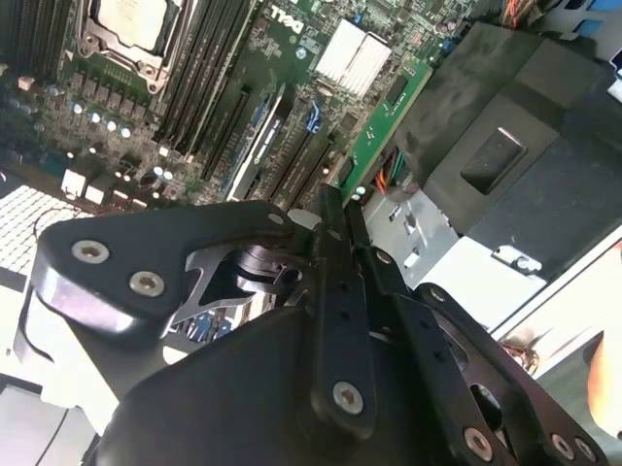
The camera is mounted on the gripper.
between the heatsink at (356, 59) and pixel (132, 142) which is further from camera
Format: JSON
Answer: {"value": "pixel (132, 142)"}
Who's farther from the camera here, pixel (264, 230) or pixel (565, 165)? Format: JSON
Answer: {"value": "pixel (565, 165)"}
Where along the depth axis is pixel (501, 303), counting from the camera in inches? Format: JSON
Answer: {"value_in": 9.4}
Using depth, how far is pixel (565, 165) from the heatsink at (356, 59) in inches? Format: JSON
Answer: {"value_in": 6.7}
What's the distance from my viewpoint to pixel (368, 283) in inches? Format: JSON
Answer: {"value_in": 4.6}
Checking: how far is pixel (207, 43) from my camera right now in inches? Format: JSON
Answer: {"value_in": 11.5}
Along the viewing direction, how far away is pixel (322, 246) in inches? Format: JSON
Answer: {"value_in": 4.5}
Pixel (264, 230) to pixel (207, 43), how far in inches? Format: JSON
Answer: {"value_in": 9.5}
